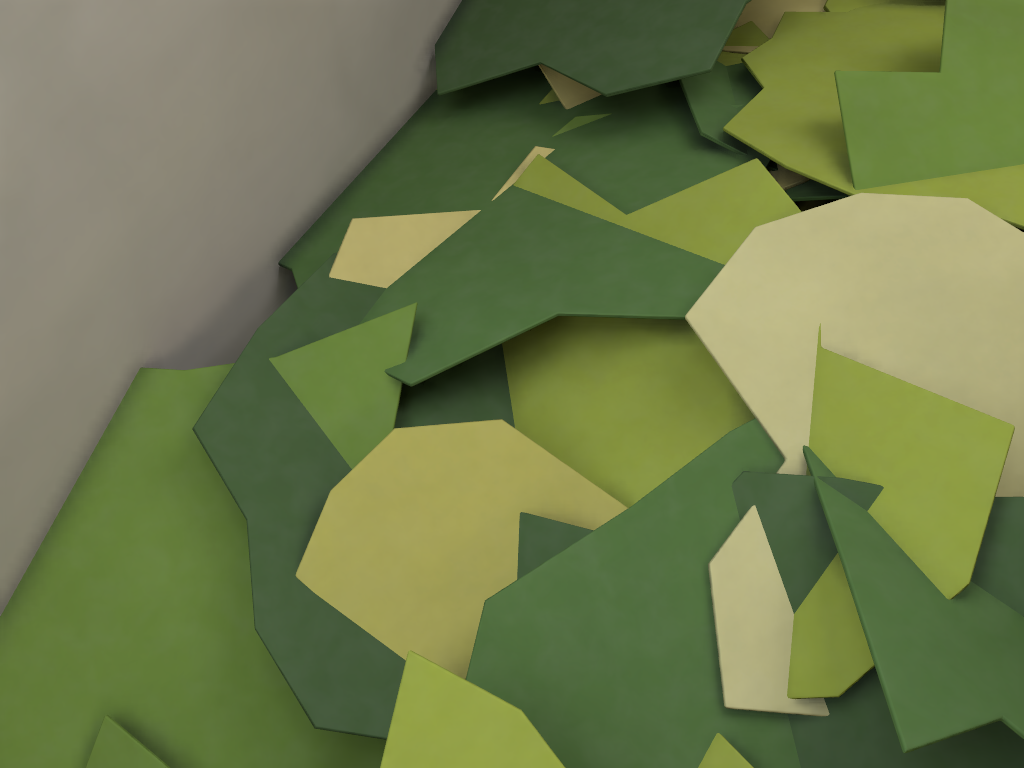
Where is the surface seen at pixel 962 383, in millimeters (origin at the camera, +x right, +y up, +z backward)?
(589, 1, -1283)

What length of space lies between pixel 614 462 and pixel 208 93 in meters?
0.760

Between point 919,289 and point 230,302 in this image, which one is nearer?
point 919,289

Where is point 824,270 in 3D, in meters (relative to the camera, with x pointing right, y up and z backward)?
(0.426, 0.155, -1.339)

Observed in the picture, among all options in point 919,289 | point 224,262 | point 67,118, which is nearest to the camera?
point 67,118

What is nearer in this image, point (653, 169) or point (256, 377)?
point (256, 377)

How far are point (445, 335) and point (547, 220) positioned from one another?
0.966 ft

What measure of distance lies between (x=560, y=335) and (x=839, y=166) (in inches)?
19.77

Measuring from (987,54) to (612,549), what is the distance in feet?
3.300

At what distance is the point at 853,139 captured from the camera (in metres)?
1.488

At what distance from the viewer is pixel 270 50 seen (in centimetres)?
145.7

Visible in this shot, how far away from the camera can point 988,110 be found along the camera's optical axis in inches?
59.26

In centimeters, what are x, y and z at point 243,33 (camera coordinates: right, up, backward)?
(-38.0, 49.6, -138.9)

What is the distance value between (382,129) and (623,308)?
0.707m

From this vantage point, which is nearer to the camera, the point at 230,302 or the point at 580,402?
the point at 580,402

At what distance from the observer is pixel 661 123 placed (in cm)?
173.1

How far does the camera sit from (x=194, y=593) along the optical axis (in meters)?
1.296

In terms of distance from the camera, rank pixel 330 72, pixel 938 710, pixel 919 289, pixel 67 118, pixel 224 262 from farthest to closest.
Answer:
pixel 330 72
pixel 224 262
pixel 919 289
pixel 67 118
pixel 938 710

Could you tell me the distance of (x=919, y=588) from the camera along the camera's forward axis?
3.613ft

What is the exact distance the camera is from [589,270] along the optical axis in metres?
1.468

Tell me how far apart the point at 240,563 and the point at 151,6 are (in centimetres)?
71.6

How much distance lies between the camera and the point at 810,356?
1.292 metres

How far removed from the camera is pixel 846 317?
1.314 meters
